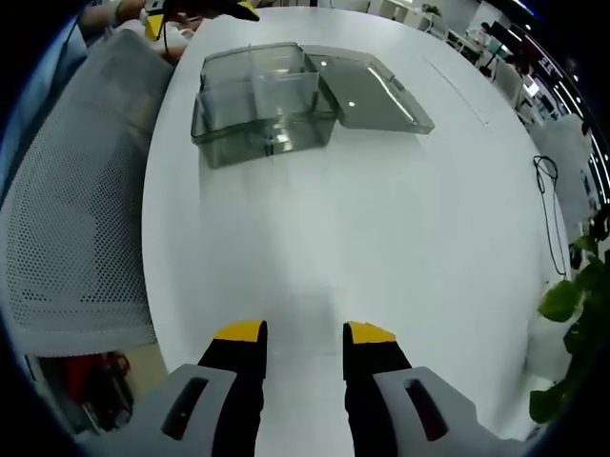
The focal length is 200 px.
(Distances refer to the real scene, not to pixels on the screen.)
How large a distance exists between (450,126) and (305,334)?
0.333 m

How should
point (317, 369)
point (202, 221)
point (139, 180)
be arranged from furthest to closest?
point (139, 180), point (202, 221), point (317, 369)

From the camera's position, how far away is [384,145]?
18.6 cm

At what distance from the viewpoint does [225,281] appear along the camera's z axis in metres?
0.140

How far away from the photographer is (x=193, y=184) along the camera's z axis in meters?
0.157

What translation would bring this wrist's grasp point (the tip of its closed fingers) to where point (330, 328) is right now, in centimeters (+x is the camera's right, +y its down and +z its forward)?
(1.4, 0.9, 1.1)

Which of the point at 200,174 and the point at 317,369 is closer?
the point at 317,369

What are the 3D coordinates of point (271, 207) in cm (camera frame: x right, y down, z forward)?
(-2.7, -2.1, 15.7)

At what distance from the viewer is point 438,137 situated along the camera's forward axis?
0.664 feet

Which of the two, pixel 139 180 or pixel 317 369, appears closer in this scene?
pixel 317 369

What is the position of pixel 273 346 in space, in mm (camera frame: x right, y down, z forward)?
(-24, 83, 130)

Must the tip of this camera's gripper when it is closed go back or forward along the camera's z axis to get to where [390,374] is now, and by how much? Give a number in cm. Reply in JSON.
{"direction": "back", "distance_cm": 7.4}

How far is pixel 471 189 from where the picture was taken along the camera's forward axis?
0.609 feet

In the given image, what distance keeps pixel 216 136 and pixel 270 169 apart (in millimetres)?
58

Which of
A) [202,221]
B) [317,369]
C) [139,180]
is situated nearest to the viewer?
[317,369]

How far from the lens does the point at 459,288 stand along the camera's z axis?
0.152 meters

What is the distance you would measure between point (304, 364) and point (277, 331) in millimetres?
33

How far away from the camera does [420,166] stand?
0.603 feet

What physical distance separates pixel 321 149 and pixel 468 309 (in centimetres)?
22.2

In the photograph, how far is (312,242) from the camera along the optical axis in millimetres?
153

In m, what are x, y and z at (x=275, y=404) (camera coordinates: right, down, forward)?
(-0.024, 0.135, 0.116)

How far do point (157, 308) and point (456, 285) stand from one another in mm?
272

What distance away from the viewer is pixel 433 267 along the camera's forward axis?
15.6cm

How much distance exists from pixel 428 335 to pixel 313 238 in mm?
137

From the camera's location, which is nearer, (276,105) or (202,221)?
(202,221)

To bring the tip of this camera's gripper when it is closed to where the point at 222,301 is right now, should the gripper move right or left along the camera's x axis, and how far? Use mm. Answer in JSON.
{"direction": "left", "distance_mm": 66}

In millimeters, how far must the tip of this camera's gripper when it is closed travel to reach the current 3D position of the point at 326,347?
27
